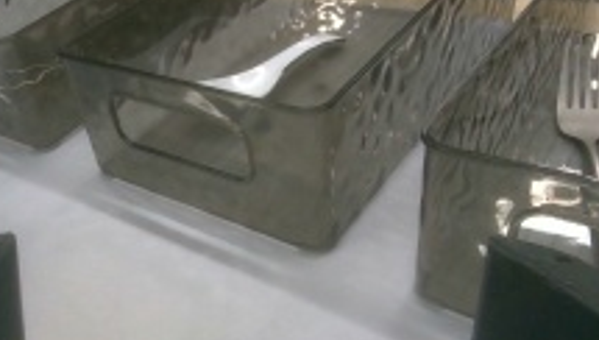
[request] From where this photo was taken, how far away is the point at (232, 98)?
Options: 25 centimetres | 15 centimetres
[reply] 25 centimetres
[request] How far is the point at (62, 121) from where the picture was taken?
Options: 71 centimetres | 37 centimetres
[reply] 37 centimetres
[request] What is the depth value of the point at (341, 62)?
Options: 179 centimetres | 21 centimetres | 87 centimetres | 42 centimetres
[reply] 42 centimetres
